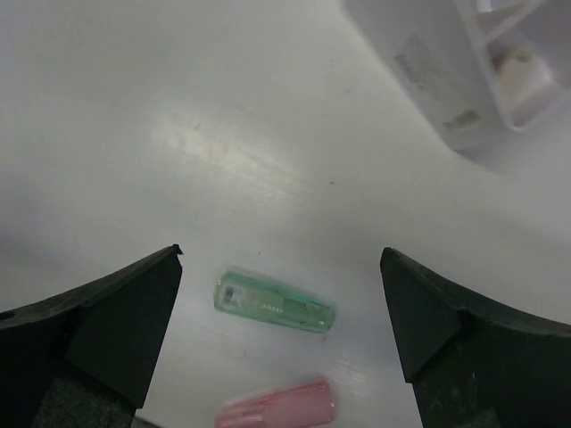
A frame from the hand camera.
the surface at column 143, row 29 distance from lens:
254 mm
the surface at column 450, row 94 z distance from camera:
204 mm
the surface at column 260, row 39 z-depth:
253 mm
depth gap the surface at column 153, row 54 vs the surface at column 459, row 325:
175 mm
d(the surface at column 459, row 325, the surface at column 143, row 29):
279 mm
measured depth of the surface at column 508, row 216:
250 mm
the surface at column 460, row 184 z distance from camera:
251 mm
